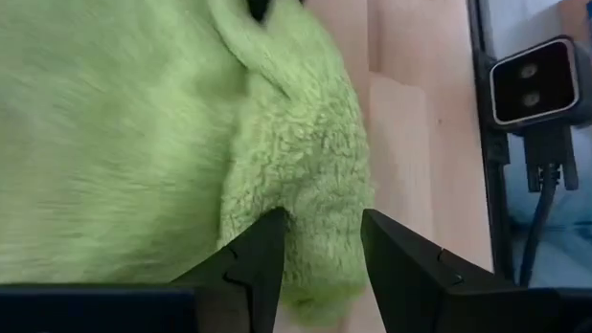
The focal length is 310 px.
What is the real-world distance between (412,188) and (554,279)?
0.14 m

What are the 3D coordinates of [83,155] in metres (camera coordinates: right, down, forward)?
(-0.063, -0.003, 0.092)

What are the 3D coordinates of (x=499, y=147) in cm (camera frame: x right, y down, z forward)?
(13.9, -1.3, 20.8)

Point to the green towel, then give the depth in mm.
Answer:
[312, 177], 104 mm

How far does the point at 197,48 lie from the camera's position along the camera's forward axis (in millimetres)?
111

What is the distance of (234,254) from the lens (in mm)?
71

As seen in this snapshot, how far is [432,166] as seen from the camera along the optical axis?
0.17 m

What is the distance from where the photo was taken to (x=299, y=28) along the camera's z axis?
0.373ft

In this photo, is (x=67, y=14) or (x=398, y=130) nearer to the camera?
(x=67, y=14)

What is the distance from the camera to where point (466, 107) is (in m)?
0.20

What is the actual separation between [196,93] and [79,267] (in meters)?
0.06

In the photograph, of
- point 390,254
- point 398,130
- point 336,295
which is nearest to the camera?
point 390,254

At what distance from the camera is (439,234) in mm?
166

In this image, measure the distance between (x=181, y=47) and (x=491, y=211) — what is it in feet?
0.65

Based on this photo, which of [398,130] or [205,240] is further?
[398,130]

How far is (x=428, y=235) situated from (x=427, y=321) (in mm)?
106

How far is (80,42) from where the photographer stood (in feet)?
0.32

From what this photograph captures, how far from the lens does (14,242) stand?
8.1 centimetres
